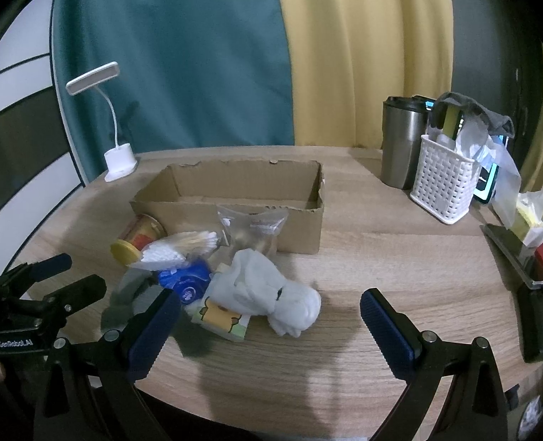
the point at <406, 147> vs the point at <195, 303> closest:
the point at <195, 303>
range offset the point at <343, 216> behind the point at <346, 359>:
16 centimeters
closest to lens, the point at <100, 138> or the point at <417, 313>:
the point at <417, 313>
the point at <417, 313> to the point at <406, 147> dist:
27 centimeters
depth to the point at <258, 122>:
55 centimeters
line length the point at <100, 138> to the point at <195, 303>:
75 centimeters
